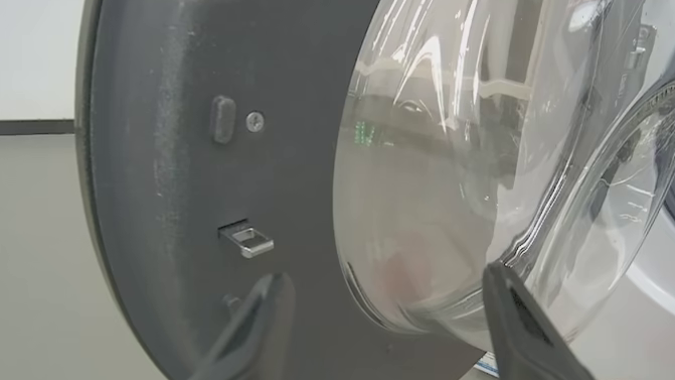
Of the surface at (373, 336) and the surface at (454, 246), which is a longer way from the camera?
The surface at (373, 336).

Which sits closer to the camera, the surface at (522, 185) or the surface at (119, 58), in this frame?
The surface at (119, 58).

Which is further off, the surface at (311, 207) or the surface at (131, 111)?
The surface at (311, 207).

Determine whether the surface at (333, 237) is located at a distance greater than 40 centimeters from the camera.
No.

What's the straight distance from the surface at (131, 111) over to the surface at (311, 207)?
~8.1 centimeters.

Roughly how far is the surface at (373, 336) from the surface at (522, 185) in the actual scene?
~12.5 centimeters.

